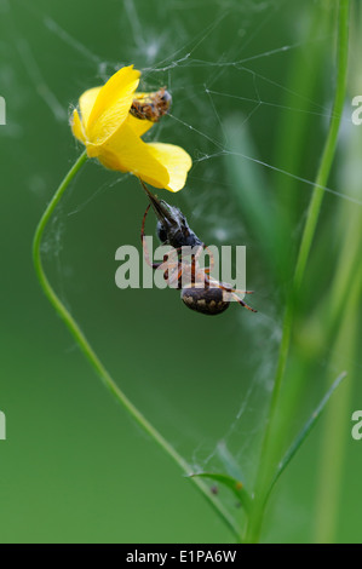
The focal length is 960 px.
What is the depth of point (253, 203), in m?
0.156
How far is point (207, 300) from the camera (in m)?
0.145
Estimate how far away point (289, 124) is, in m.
0.154
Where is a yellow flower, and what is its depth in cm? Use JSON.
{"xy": [126, 134], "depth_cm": 13.0}
